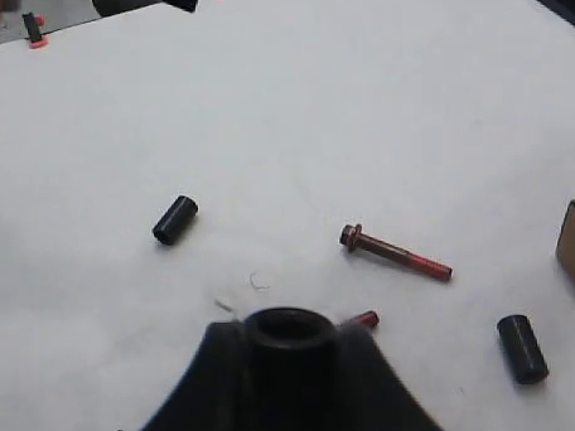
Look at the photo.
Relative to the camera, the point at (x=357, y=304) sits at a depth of 15.4 inches.
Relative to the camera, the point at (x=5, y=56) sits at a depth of 24.8 inches.
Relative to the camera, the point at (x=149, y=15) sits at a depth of 25.8 inches.
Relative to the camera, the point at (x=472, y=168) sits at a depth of 18.1 inches.
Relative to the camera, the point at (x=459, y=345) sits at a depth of 14.4 inches.
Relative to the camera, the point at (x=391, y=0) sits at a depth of 24.6 inches.
